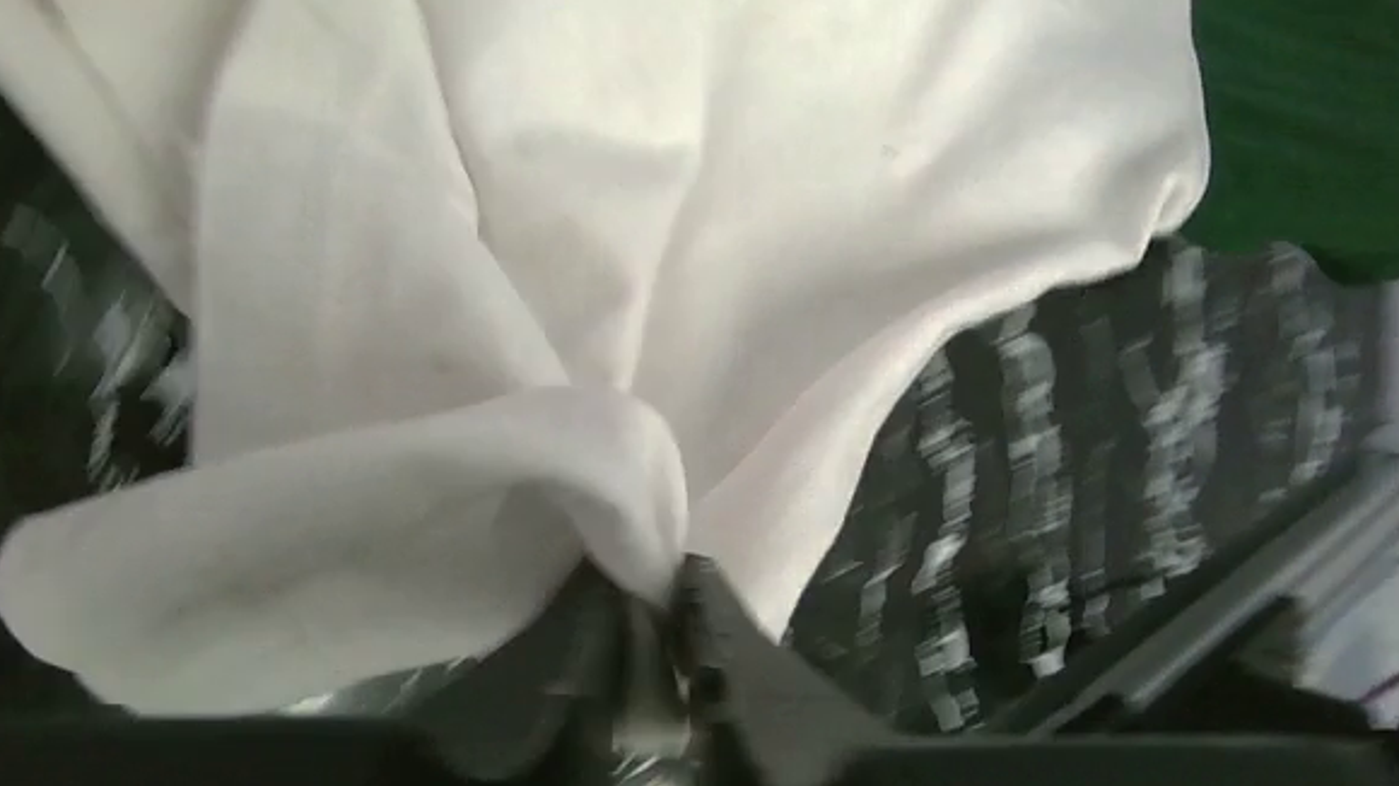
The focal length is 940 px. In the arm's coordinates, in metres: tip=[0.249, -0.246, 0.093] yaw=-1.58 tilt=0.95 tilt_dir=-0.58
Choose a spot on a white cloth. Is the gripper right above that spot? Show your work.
White cloth: pixel (568, 201)
Going straight down, the gripper lands at: (652, 584)
Gap right in the image ≈ 0.021 m (as if seen from straight overhead; perspective puts the point's pixel left of the landing spot)
Gap up in the image ≈ 0.069 m
Image right, in the arm's axes = (cos(yaw), sin(yaw)) = (cos(-1.58), sin(-1.58)) = (-0.009, -1.000)
Image up, in the arm's axes = (-sin(yaw), cos(yaw)) = (1.000, -0.009)
Move = gap right * image right + gap up * image up = 0.021 * (-0.009, -1.000) + 0.069 * (1.000, -0.009) = (0.069, -0.022) m
Goal = tip + move = (0.249, -0.246) + (0.069, -0.022) = (0.318, -0.268) m
Length of the move = sqrt(0.069^2 + (-0.022)^2) = 0.072 m
Lined up (within 0.02 m)? 0.072 >= 0.02, so no
